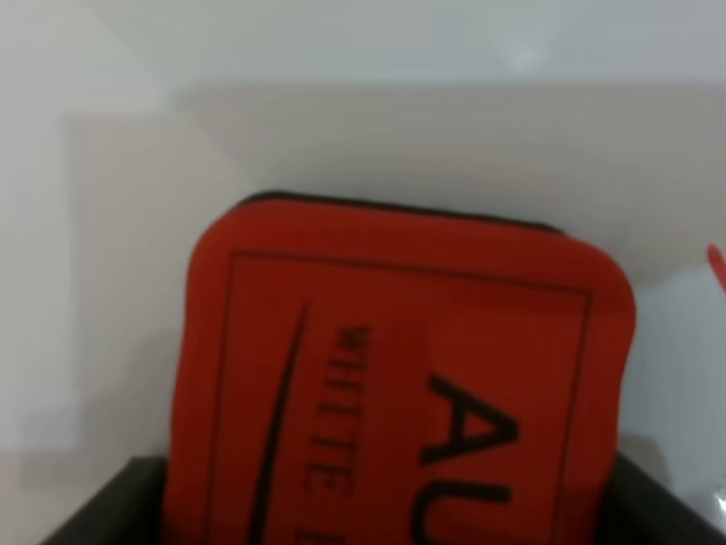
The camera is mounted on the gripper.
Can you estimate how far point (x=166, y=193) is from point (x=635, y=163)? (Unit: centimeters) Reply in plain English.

Point (x=166, y=193) lies at a distance from point (x=635, y=163) of about 7.4 cm.

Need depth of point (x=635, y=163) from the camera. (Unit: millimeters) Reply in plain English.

Along the camera's viewing axis, point (x=635, y=163) is 129 mm out.

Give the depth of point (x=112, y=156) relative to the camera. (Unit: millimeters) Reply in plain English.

From the viewpoint of this photo, point (x=112, y=156) is 126 mm away.

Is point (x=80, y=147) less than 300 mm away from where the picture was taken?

Yes.

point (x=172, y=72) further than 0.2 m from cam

No.

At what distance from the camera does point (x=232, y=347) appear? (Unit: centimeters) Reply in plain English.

The distance from the camera to point (x=232, y=347) is 9.3 cm.

